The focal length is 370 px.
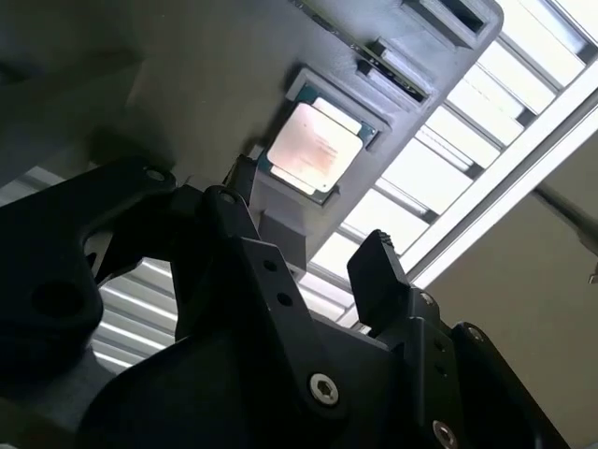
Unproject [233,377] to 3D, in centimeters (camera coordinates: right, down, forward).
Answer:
(-1.2, 2.8, 6.7)

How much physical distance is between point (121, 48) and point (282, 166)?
10.0 centimetres

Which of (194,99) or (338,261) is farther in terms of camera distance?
(338,261)

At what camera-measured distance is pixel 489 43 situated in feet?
0.60

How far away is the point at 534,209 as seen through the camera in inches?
18.34

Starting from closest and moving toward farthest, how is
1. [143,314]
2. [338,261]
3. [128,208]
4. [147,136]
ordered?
1. [128,208]
2. [147,136]
3. [338,261]
4. [143,314]

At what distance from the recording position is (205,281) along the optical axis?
92mm

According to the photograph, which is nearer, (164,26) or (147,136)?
(164,26)

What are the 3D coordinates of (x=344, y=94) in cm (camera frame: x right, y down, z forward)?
(2.4, -6.7, 19.2)

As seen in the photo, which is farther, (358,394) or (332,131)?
(332,131)

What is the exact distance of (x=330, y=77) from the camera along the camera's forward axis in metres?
0.19

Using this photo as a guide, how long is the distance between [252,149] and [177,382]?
0.16 metres

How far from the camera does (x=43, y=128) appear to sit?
12.0 centimetres

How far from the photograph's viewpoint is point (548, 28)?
188 mm

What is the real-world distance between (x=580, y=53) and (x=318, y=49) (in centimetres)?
14.1

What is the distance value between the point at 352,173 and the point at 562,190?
380 mm

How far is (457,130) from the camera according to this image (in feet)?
0.71

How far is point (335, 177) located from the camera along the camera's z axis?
20.8 cm

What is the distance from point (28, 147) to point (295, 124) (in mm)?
117

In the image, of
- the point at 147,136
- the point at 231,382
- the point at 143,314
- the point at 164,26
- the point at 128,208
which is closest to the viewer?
the point at 231,382

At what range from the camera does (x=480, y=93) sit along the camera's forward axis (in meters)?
0.20

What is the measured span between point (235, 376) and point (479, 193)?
0.22 metres

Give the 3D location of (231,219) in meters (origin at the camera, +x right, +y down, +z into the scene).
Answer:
(-0.018, -0.001, 0.100)
